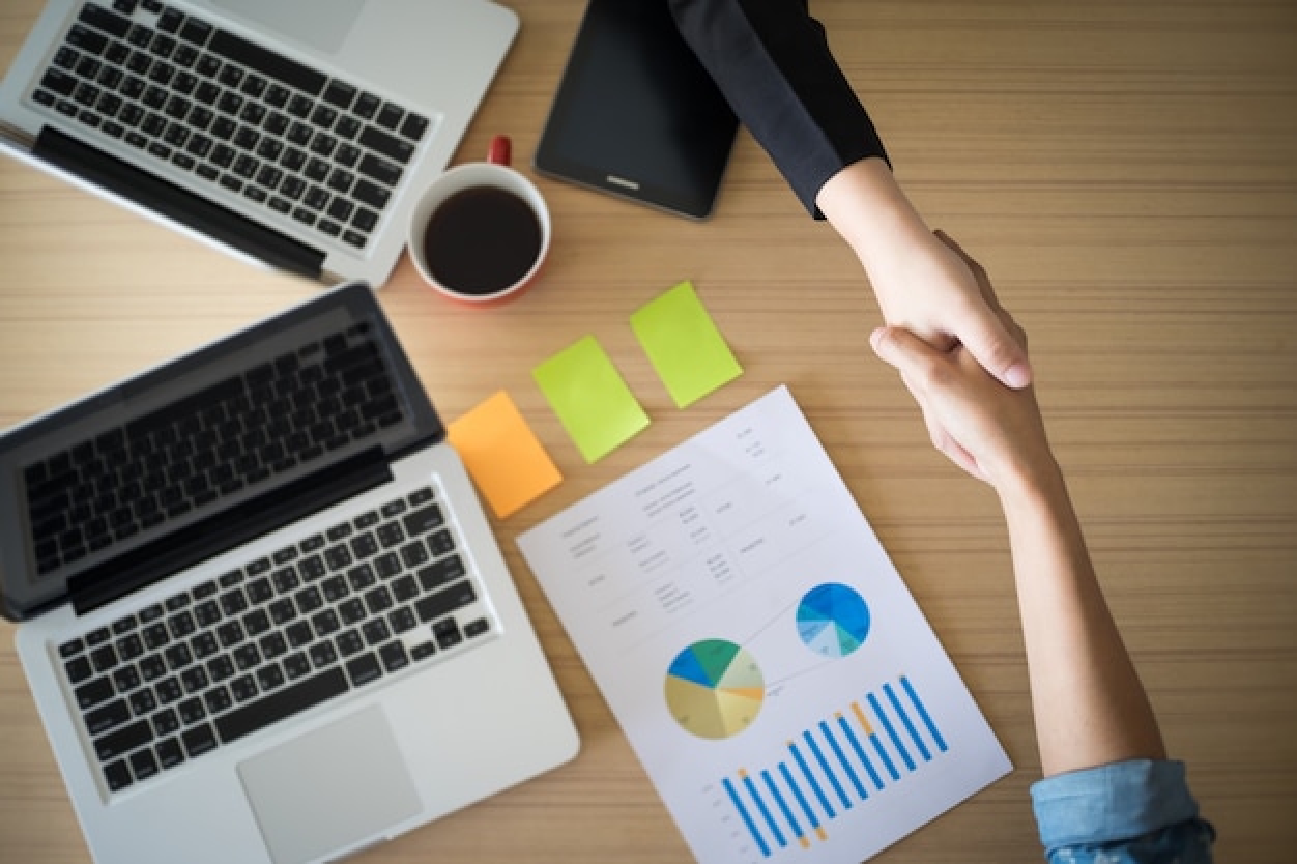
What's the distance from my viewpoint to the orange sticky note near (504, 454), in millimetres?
approx. 1094 millimetres
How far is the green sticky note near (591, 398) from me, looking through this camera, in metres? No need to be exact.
approx. 1.10 metres
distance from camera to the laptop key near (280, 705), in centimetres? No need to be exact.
approx. 104 centimetres
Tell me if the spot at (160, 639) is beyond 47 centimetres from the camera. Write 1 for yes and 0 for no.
1
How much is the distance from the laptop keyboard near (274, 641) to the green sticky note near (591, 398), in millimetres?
approx. 266 millimetres
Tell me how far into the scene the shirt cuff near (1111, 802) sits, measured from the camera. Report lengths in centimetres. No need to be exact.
approx. 97 centimetres
